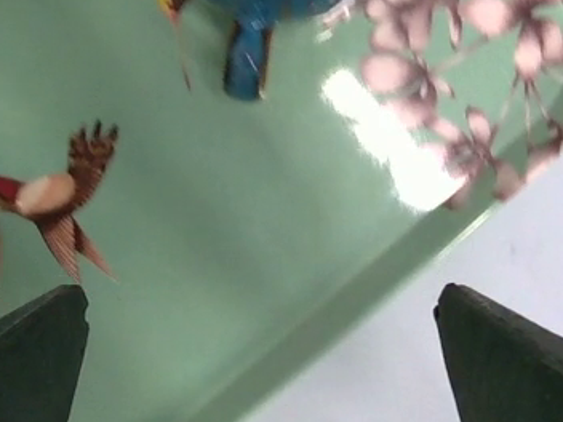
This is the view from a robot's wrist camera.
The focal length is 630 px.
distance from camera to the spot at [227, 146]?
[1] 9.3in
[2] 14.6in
[1] 9.3in
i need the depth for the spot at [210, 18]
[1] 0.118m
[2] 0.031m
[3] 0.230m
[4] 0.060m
[3] 0.230m
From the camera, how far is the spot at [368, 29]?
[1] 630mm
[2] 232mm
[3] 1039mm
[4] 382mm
[2] 232mm
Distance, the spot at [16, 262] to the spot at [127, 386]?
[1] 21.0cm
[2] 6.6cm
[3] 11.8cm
[2] 6.6cm
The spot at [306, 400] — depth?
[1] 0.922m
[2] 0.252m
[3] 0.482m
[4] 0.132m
[2] 0.252m
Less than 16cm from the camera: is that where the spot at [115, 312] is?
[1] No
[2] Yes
[1] No
